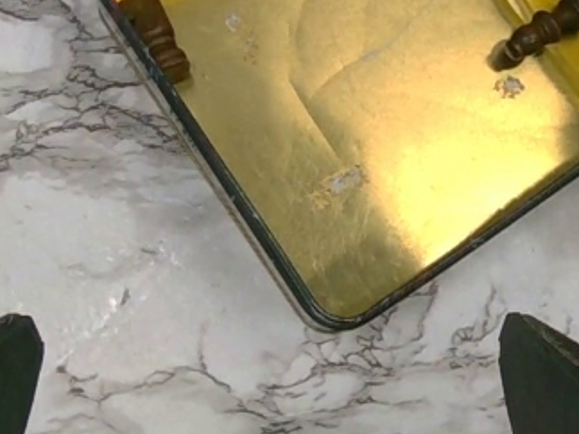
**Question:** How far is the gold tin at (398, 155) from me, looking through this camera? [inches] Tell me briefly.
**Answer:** Roughly 12.3 in.

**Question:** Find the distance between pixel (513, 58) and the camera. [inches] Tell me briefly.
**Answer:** Approximately 12.4 in.

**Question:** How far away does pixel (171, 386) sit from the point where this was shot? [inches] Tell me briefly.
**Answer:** Maybe 11.6 in.

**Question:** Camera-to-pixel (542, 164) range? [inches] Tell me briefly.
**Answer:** 12.3 in.

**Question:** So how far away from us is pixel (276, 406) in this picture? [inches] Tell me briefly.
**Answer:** The camera is 11.6 in from pixel (276, 406).

